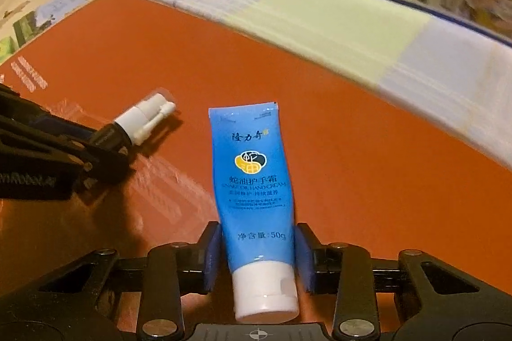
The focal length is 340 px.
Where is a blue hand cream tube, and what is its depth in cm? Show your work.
Location: (252, 185)
Edge pixels: (220, 220), (293, 208)
Apparent size = √((293 − 220)² + (220 − 208)²) = 74 px
Actual size ≈ 3.1 cm
Depth = focal length × actual size / apparent size = 340 × 3.1 / 74 = 14.2 cm
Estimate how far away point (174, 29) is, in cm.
29.0
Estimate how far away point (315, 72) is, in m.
0.242
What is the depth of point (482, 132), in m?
0.199
